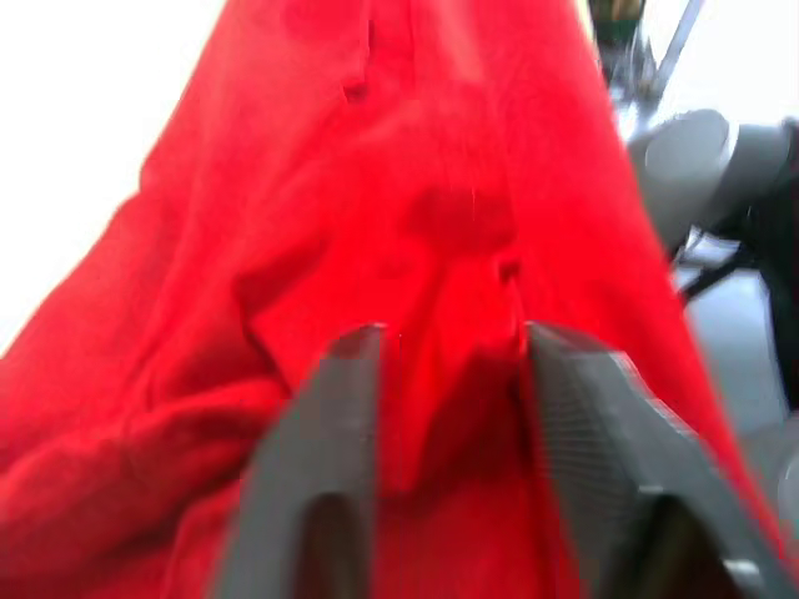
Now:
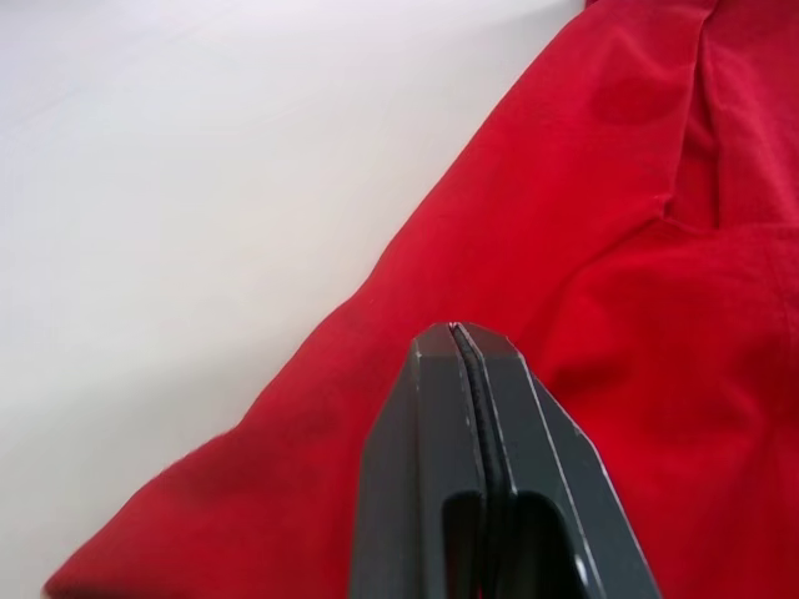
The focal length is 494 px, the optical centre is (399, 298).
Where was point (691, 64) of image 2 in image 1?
out of view
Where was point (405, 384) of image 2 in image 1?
on the gripper
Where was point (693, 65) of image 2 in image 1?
out of view
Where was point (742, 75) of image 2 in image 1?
out of view
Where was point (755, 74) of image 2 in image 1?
out of view
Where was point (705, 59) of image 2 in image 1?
out of view
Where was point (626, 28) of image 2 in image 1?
out of view
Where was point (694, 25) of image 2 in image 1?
out of view
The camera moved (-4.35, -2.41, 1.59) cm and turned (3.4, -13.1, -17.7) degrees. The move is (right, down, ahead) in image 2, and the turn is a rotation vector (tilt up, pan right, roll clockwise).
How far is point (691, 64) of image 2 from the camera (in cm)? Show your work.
Match in image 1: out of view, so can't triangulate
Estimated depth ≈ 18.9 cm
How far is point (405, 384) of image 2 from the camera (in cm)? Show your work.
Match in image 1: it moves with the camera, so can't triangulate
Estimated depth ≈ 7.1 cm
